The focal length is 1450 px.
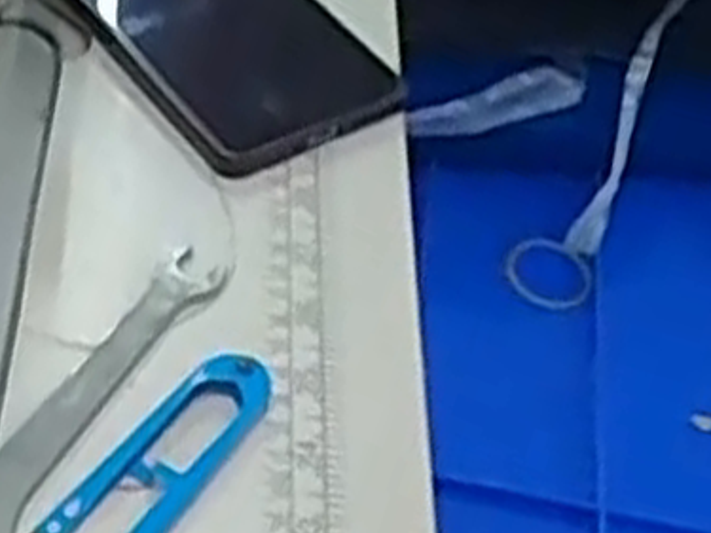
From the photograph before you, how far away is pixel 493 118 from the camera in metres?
0.87

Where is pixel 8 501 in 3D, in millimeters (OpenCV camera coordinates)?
(-91, 62, 377)

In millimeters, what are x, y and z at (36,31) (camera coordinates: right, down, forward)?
(-117, -87, 525)

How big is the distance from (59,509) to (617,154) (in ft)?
1.85

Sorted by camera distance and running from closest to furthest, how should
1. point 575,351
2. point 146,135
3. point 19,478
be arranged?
1. point 19,478
2. point 146,135
3. point 575,351

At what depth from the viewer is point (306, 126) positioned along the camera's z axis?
0.49 m

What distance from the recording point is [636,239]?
0.89 m

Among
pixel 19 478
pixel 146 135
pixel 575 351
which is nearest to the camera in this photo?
pixel 19 478

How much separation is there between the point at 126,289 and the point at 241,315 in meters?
0.04

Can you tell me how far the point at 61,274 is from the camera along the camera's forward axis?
1.448 feet

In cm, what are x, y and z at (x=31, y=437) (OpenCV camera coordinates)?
(-8.9, 4.7, 39.3)

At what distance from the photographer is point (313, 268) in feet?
1.49

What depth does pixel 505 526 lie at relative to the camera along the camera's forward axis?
724 mm

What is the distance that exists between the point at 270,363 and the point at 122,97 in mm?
131

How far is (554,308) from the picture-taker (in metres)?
0.85

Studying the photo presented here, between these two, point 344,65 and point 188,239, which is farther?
point 344,65

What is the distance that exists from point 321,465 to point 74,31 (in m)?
0.21

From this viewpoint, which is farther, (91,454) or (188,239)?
(188,239)

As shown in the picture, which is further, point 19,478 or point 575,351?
point 575,351

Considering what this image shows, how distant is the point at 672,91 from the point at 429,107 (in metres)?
0.15

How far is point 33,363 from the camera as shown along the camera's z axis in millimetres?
414

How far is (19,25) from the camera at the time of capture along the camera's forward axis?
526mm
